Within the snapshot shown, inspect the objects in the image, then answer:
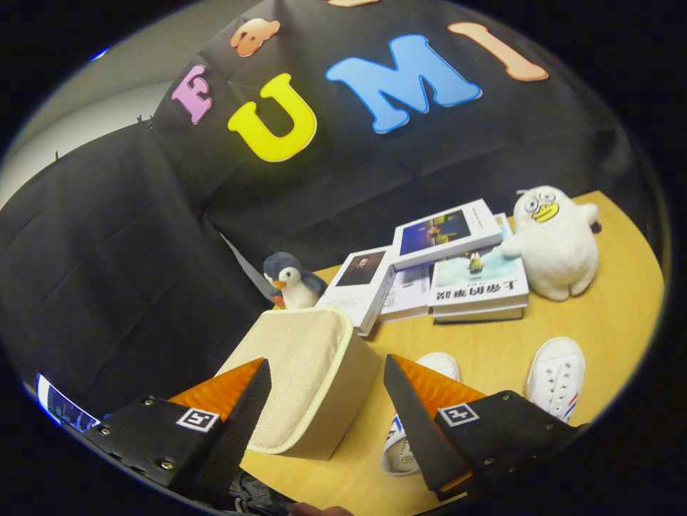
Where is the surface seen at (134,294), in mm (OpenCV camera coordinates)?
(-941, 178, 741)

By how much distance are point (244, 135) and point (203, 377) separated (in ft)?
4.135

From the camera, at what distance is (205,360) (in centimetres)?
90.2

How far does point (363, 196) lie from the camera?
750 mm

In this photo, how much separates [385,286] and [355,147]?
18.83 inches

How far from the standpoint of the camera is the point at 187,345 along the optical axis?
0.863 m

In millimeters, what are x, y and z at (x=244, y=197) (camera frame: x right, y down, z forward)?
(-435, -314, 949)

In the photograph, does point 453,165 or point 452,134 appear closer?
point 452,134

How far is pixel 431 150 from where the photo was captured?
56.4cm

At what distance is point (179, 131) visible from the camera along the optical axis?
2.699 feet

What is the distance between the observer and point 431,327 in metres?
0.418

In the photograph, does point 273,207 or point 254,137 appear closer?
point 254,137

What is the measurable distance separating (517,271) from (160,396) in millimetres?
1359

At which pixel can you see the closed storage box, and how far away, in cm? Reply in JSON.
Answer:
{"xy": [312, 376], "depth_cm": 26.0}

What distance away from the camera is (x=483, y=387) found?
25.3 cm

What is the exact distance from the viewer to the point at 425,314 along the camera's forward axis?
456mm

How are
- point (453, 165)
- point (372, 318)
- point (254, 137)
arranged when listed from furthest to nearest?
point (254, 137) > point (453, 165) > point (372, 318)

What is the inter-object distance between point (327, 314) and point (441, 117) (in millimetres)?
623
